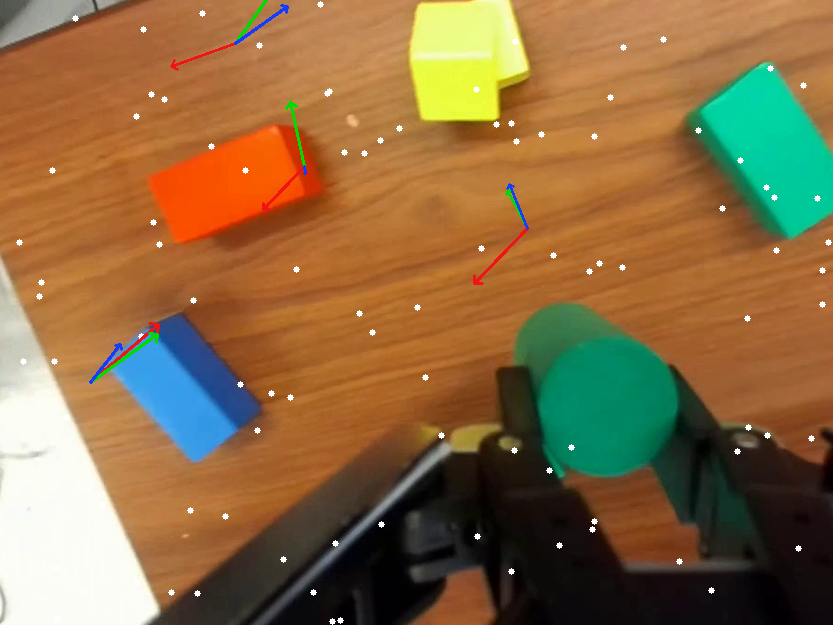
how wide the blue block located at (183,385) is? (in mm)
It's about 38 mm across.

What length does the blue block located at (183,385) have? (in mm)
around 58 mm

